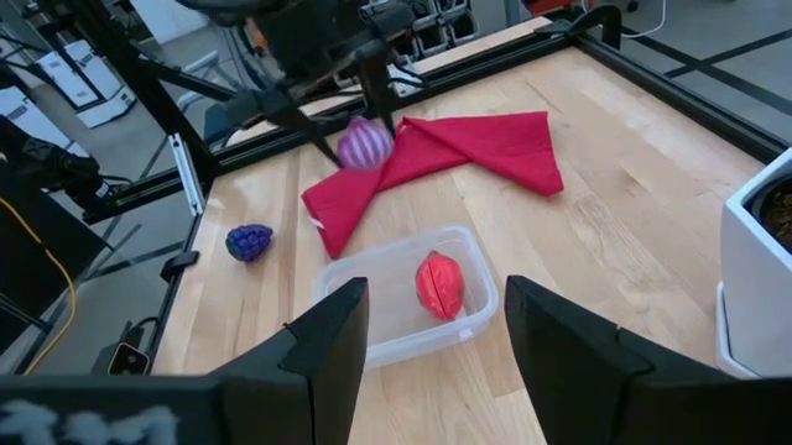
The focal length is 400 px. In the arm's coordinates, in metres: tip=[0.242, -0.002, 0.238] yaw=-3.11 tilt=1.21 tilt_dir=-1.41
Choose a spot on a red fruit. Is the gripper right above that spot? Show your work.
Red fruit: at (438, 277)
Where the gripper would land: below the picture
Gap right in the picture ≈ -0.040 m
Gap up in the picture ≈ 0.179 m
Picture right, in the arm's axes = (cos(yaw), sin(yaw)) = (cos(-3.11), sin(-3.11)) = (-1.000, -0.032)
Picture up, in the arm's axes = (-sin(yaw), cos(yaw)) = (0.032, -1.000)
Move = gap right × picture right + gap up × picture up = -0.040 × (-1.000, -0.032) + 0.179 × (0.032, -1.000) = (0.046, -0.178) m
New position = tip + move = (0.242, -0.002) + (0.046, -0.178) = (0.288, -0.180) m
Distance to move = √(0.046² + (-0.178)²) = 0.184 m
Lined up (within 0.02 m)? 0.184 ≥ 0.02, so no
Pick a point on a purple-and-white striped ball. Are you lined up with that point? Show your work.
Purple-and-white striped ball: at (366, 142)
Where the gripper would land: below the picture
Gap right in the picture ≈ -0.068 m
Gap up in the picture ≈ 0.237 m
Picture right, in the arm's axes = (cos(yaw), sin(yaw)) = (cos(-3.11), sin(-3.11)) = (-1.000, -0.032)
Picture up, in the arm's axes = (-sin(yaw), cos(yaw)) = (0.032, -1.000)
Move = gap right × picture right + gap up × picture up = -0.068 × (-1.000, -0.032) + 0.237 × (0.032, -1.000) = (0.076, -0.235) m
New position = tip + move = (0.242, -0.002) + (0.076, -0.235) = (0.318, -0.237) m
Distance to move = √(0.076² + (-0.235)²) = 0.247 m
Lined up (within 0.02 m)? 0.247 ≥ 0.02, so no
